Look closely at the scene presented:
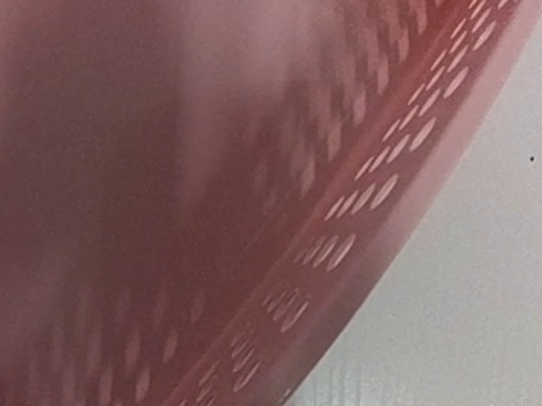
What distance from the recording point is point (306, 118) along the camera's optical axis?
0.177 m

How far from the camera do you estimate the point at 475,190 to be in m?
0.177

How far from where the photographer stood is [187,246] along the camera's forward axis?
169 mm

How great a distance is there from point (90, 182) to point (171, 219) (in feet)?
0.102

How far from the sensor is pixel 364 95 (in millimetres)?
179

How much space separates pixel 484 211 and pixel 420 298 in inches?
1.53

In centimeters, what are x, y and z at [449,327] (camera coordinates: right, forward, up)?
(6.3, 17.1, -4.2)

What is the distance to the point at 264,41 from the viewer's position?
18.0cm

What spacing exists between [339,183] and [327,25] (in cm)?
5.9

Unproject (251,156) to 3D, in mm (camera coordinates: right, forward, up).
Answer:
(-7, 174, 15)

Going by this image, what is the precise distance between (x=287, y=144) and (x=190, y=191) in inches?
1.43

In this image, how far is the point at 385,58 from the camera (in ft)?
0.593

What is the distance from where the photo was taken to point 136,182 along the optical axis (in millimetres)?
171

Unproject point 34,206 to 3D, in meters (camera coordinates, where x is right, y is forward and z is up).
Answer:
(-0.082, 0.168, -0.001)

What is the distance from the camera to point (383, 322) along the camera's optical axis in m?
0.170

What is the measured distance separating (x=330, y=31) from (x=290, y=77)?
24 mm

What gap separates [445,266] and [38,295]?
140mm

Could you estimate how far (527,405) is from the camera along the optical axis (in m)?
0.169
